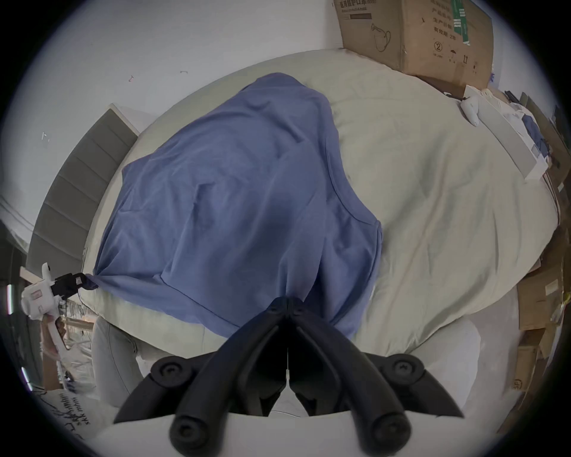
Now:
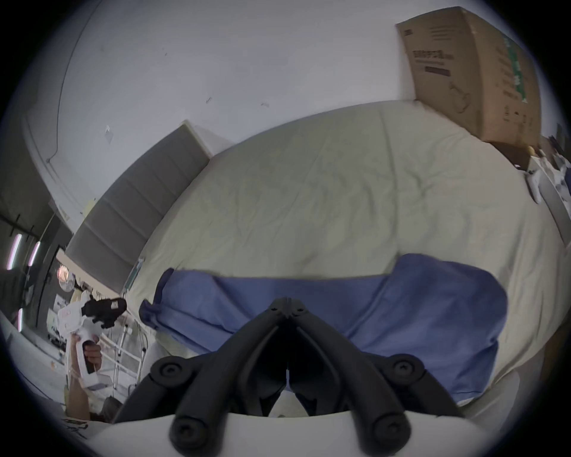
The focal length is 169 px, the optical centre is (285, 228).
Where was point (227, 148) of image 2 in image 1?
[152, 122]
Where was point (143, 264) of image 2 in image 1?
[86, 254]
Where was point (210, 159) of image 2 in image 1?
[137, 136]
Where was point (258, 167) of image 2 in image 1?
[167, 132]
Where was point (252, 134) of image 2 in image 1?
[175, 103]
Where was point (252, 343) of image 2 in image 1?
on the gripper
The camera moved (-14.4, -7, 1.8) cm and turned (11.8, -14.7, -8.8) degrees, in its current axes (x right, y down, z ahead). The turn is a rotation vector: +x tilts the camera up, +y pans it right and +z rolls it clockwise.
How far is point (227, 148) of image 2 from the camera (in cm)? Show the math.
Match in image 1: (152, 122)
Lens distortion: too large to triangulate
Estimated depth ~ 113.4 cm
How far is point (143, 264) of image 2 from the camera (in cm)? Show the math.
Match in image 1: (86, 254)
Lens distortion: too large to triangulate
Estimated depth ~ 53.7 cm
